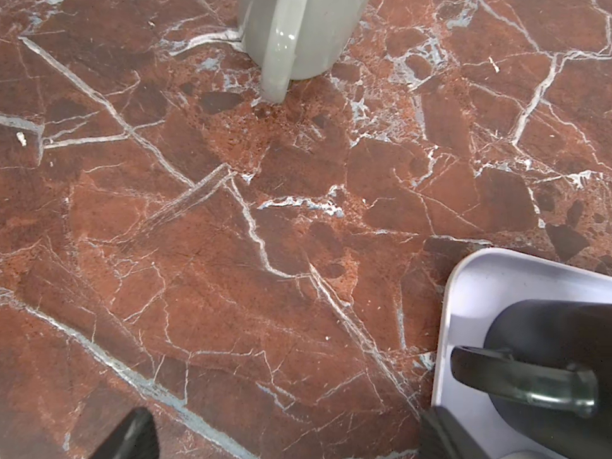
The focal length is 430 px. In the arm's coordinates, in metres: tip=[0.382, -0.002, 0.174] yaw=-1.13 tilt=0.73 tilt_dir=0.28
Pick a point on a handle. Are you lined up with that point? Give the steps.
Handle: at (482, 369)
Spot straight below the gripper: (246, 355)
Offset right in the image ≈ 0.107 m
Offset up in the image ≈ -0.002 m
Image right, in the arm's axes = (cos(yaw), sin(yaw)) = (cos(-1.13), sin(-1.13)) = (0.427, -0.904)
Image up, in the arm's axes = (-sin(yaw), cos(yaw)) = (0.904, 0.427)
Move = offset right × image right + offset up × image up = 0.107 × (0.427, -0.904) + (-0.002) × (0.904, 0.427) = (0.044, -0.098) m
Target = tip + move = (0.382, -0.002) + (0.044, -0.098) = (0.426, -0.100) m
Distance to move = √(0.044² + (-0.098)²) = 0.107 m
Lined up (within 0.02 m)? 0.107 ≥ 0.02, so no
